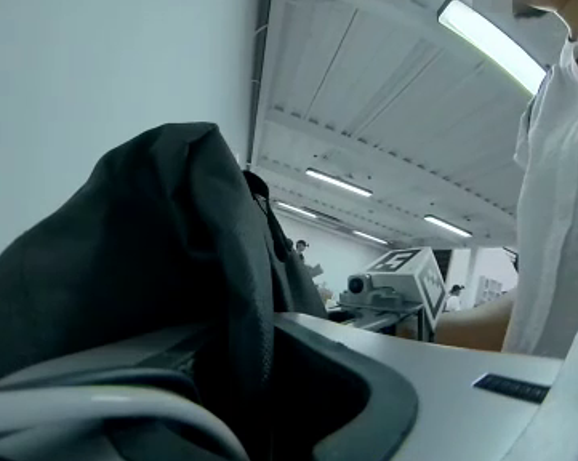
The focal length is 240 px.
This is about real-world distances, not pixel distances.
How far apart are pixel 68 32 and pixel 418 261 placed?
67.6 cm

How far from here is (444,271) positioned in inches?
217.16

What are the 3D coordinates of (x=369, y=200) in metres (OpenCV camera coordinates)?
(1.623, -0.574, 4.824)

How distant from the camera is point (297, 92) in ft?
7.955

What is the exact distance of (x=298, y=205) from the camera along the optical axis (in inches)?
193.44

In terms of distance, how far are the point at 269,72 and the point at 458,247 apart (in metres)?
5.272

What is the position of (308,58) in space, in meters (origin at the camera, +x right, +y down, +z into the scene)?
(0.226, -1.565, 1.897)

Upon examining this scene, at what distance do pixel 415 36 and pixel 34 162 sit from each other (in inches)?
87.24

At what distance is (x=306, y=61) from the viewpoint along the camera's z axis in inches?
76.38

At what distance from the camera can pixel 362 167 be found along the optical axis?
12.032 ft

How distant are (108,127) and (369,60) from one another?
2080mm

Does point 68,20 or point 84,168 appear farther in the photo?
point 84,168

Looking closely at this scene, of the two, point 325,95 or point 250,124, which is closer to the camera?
point 325,95

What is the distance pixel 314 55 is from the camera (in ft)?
6.028

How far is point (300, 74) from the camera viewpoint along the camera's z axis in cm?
213.2

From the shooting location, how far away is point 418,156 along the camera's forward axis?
2950 millimetres

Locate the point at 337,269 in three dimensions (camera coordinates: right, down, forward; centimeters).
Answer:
(99.8, 81.7, 505.6)

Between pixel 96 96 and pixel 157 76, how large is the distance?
295mm

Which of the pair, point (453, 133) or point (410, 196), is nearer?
point (453, 133)

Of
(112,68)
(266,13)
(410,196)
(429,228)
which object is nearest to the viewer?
(112,68)

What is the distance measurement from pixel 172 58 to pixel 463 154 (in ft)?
10.366

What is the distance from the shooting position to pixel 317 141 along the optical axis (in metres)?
3.316

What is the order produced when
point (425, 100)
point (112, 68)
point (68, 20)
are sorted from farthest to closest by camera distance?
point (425, 100) > point (112, 68) > point (68, 20)
